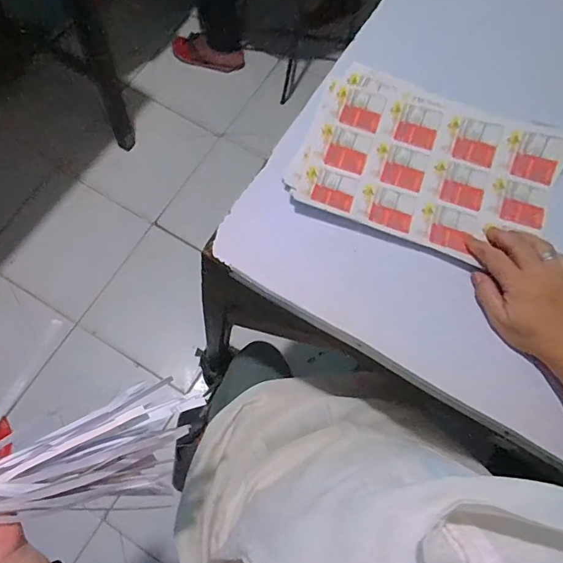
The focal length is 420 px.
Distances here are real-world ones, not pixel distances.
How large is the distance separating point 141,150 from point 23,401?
908mm

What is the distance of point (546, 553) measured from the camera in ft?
0.79

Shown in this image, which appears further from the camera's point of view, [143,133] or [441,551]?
[143,133]

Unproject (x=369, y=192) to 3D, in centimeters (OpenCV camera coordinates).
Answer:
(10.2, -10.4, 56.7)

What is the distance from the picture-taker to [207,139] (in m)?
1.50

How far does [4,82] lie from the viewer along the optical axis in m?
1.23

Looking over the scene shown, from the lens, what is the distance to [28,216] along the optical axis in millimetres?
1346

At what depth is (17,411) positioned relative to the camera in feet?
3.47

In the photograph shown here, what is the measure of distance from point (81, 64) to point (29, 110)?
0.21m

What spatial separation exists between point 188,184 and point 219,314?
930 mm

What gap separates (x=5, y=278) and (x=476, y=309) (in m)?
1.32

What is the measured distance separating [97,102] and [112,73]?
0.325 feet

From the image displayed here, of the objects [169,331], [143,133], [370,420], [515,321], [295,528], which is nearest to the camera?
[295,528]

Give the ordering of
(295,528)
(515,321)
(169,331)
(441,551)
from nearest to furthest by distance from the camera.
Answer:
1. (441,551)
2. (295,528)
3. (515,321)
4. (169,331)

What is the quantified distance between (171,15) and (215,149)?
47.0cm

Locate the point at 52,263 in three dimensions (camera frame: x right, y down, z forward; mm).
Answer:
(-807, -61, 1391)

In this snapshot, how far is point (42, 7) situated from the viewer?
121.4cm

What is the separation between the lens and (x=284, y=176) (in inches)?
22.18

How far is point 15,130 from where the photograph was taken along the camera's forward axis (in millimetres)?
1275

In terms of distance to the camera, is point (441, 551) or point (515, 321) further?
point (515, 321)

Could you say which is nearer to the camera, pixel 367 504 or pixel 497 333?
pixel 367 504

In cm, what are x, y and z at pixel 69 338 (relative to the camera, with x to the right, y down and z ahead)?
(-64.0, 17.2, 116.8)

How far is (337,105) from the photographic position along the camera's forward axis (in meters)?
0.62
